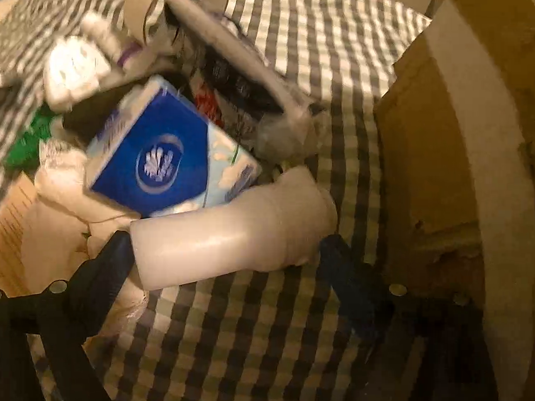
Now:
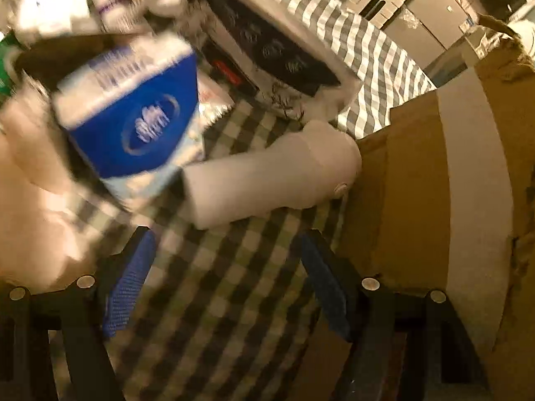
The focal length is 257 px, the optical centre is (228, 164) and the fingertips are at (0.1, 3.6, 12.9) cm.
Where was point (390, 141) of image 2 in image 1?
[400, 96]
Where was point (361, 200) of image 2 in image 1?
[393, 162]
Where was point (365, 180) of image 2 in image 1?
[392, 140]
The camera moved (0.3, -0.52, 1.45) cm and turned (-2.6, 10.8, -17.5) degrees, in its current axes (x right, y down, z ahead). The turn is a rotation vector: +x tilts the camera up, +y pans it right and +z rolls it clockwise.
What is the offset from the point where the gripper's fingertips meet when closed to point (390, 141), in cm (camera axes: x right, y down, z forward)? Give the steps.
Match in image 1: (400, 96)
Lens distortion: too large to triangulate
Estimated depth ~ 13.6 cm
Right of the camera ~ 10.1 cm
Down from the camera ~ -1.4 cm
Offset = (right, down, depth) - fingertips = (10.1, -1.4, 13.6) - (0.1, 3.6, 12.9) = (10.0, -5.0, 0.7) cm
If I closed now, would that point be between the fingertips? no
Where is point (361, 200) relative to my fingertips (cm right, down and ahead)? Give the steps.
Match in image 1: (393, 162)
Lens distortion: too large to triangulate
Estimated depth ~ 14.7 cm
Right of the camera ~ 8.4 cm
Down from the camera ~ 2.3 cm
Offset = (right, down, depth) - fingertips = (8.4, 2.3, 14.7) - (0.1, 3.6, 12.9) = (8.3, -1.3, 1.8) cm
If I closed now, would that point be between the fingertips? no
